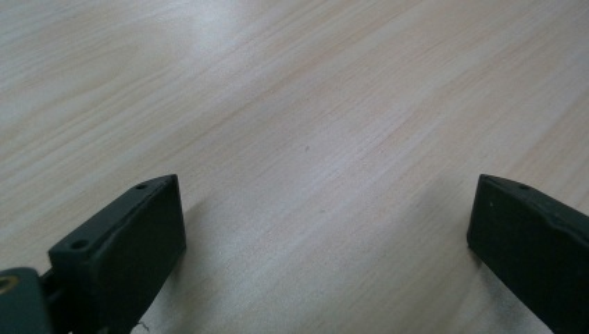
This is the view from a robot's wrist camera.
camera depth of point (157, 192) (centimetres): 7.4
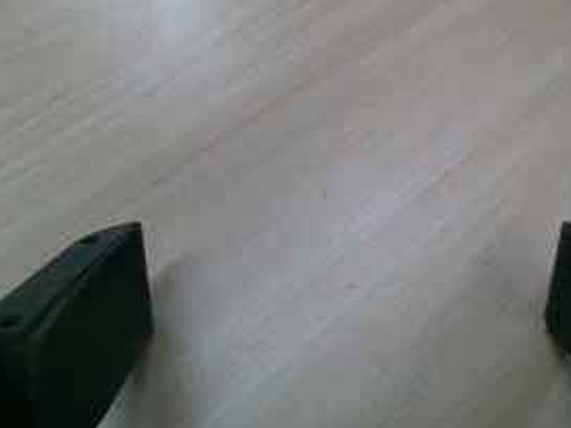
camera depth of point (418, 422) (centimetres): 9.5
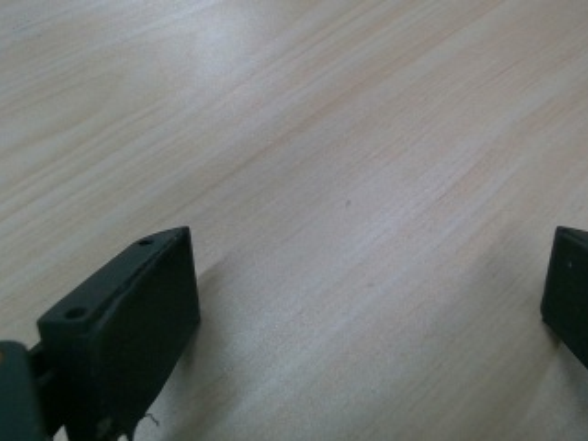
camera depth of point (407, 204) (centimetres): 11.9
